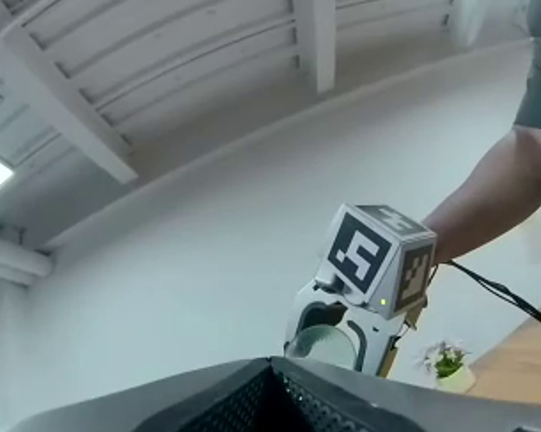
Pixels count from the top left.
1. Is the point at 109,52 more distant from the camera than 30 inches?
Yep.
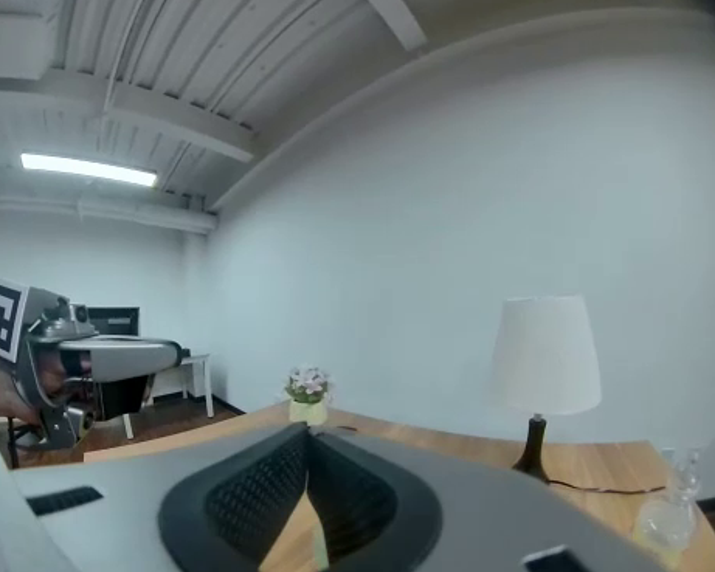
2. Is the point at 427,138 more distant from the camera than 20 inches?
Yep.
